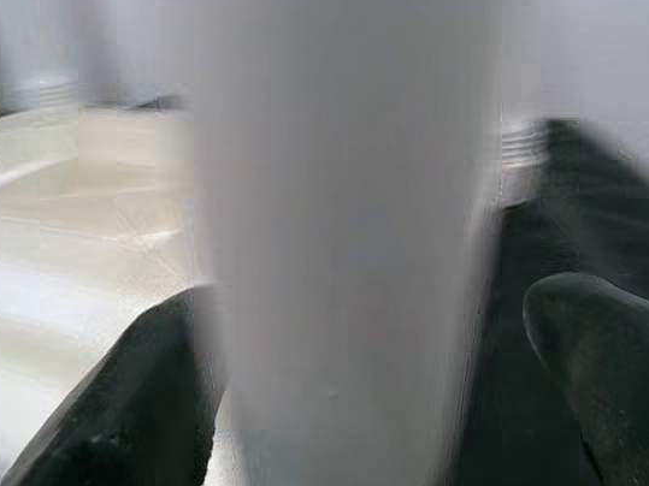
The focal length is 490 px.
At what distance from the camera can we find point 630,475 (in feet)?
0.21

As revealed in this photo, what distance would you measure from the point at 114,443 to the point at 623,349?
71 millimetres

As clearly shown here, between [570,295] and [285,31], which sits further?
[570,295]

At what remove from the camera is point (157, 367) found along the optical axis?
2.71 inches

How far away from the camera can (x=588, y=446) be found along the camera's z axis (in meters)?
0.07

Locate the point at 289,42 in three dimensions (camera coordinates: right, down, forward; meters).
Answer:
(-0.004, -0.025, 0.060)

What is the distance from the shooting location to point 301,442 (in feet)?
0.23

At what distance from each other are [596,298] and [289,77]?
0.06 metres

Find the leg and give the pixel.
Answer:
[348,243]

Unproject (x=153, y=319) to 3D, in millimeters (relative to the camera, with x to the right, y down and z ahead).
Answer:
(-27, 12, 79)

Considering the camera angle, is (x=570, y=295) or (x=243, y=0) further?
(x=570, y=295)

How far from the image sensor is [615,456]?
0.07m

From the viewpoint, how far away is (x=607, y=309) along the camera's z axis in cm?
7.7

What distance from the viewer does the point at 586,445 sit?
0.08 metres

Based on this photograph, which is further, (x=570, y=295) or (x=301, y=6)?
(x=570, y=295)

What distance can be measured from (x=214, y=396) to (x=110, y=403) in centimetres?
1.6

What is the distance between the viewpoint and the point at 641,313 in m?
0.07

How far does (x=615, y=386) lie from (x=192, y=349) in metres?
0.06
